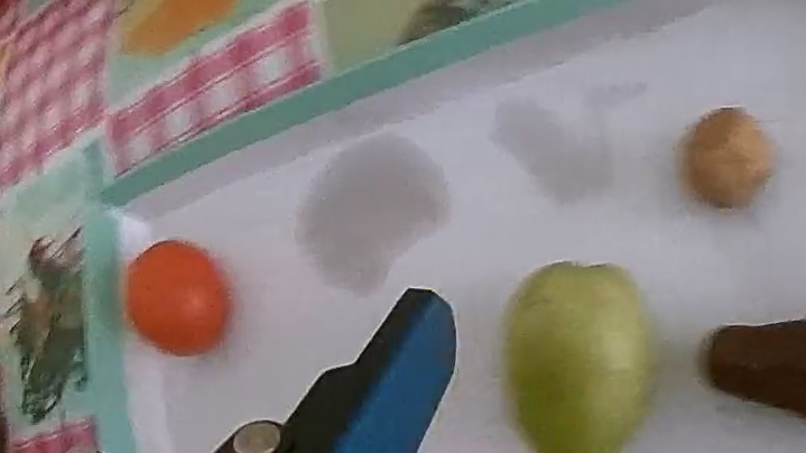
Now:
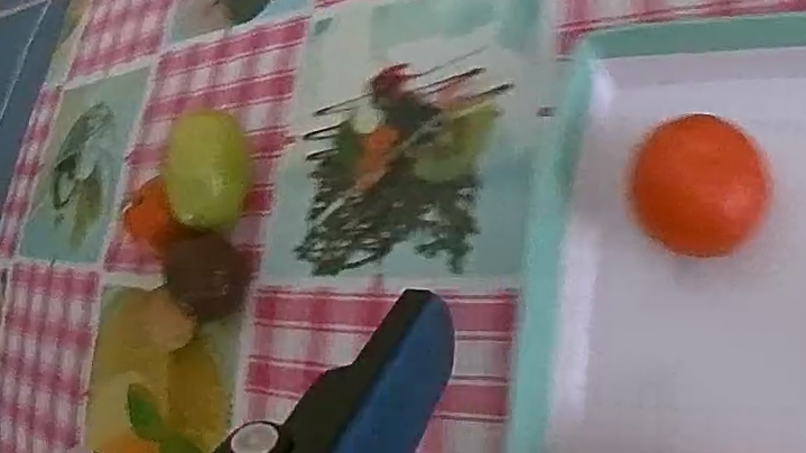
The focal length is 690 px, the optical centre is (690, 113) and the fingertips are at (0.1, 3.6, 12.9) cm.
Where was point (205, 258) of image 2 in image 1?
out of view
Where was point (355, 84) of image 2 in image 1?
[21, 262]
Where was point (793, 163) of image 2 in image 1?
[251, 256]
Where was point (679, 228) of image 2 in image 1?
[170, 339]
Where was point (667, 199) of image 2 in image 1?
[147, 319]
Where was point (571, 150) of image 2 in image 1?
[111, 292]
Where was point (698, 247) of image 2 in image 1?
[191, 348]
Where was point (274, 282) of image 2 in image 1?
[17, 437]
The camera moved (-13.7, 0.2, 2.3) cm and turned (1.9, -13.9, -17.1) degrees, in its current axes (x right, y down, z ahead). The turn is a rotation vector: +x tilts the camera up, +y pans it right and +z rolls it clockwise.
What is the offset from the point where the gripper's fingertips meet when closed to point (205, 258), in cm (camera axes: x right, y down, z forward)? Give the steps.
Match in image 1: out of view, so can't triangulate
Estimated depth: about 20.1 cm
Right of the camera: about -17.6 cm
Down from the camera: about 5.3 cm
Offset = (right, down, depth) - fingertips = (-17.6, 5.3, 20.1) - (0.1, 3.6, 12.9) = (-17.7, 1.7, 7.2) cm
Between the fingers? no
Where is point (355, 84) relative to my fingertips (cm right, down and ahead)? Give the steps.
Match in image 1: (21, 262)
Lens distortion: too large to triangulate
Estimated depth: about 25.3 cm
Right of the camera: about -13.4 cm
Down from the camera: about -1.2 cm
Offset = (right, down, depth) - fingertips = (-13.4, -1.2, 25.3) - (0.1, 3.6, 12.9) = (-13.5, -4.8, 12.4) cm
Between the fingers? no
